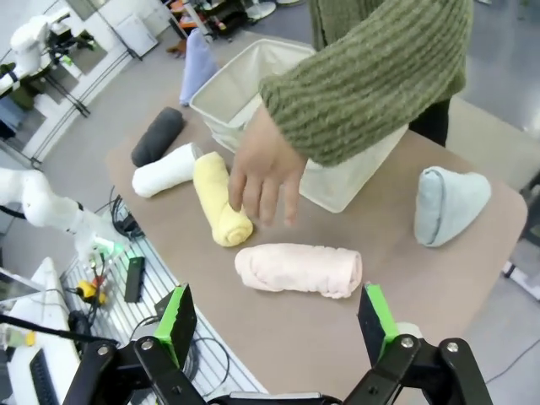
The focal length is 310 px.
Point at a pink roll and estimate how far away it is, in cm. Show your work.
Position in the image: (276, 267)
Edges: (236, 263), (361, 275)
Size in the image = sqrt((361 - 236)**2 + (275 - 263)**2) = 126 px
Real size ~ 21.8 cm
Depth = focal length * real size / size in the image = 310 * 21.8 / 126 = 53.6 cm
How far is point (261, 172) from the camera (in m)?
0.376
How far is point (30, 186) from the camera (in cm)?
69.9
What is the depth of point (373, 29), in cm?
28.4
